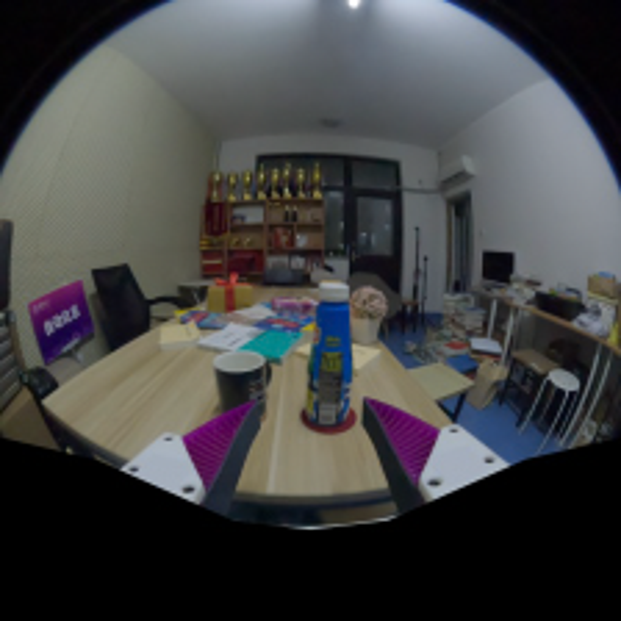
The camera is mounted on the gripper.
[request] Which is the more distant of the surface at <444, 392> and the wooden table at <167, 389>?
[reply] surface at <444, 392>
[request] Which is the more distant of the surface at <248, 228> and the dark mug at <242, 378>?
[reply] surface at <248, 228>
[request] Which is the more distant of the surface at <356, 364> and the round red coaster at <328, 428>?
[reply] surface at <356, 364>
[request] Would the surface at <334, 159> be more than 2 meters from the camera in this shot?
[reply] Yes
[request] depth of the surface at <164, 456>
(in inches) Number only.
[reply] 2.8
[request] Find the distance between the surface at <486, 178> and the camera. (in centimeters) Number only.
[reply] 208.9
